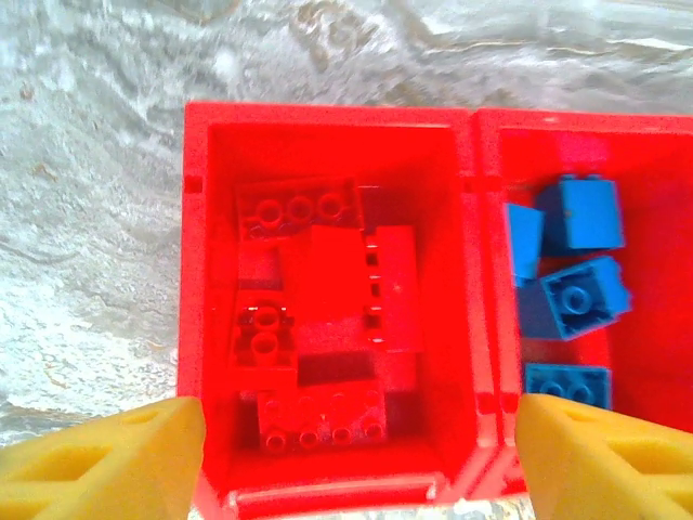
> The spot at pixel column 391, row 372 or the spot at pixel column 611, row 75: which one is nearer the camera?
the spot at pixel column 391, row 372
> Find the real distance, not the image one, between the red legos seen at column 326, row 286 and the spot at pixel column 311, row 480.
~8.8 centimetres
> Need depth of the red legos seen at column 326, row 286 from the camera.
~20.9 centimetres
> Which of the spot at pixel column 409, row 263 and the spot at pixel column 211, row 460 is the camera farther from?
the spot at pixel column 409, row 263
> What depth would a depth sensor at the camera report for the spot at pixel column 303, row 388?
~21.2 centimetres
> How far does the spot at pixel column 303, row 388 sit from the spot at pixel column 611, row 75?
~28.8 centimetres
> what is distance of the spot at pixel column 311, row 480 to the camera
~18.7 centimetres
